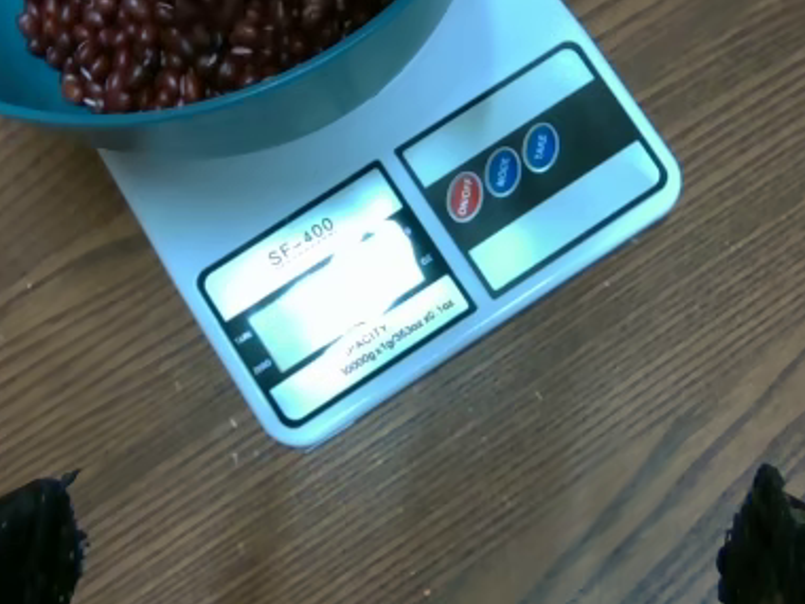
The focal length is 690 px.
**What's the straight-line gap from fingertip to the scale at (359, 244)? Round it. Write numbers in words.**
Thirteen centimetres

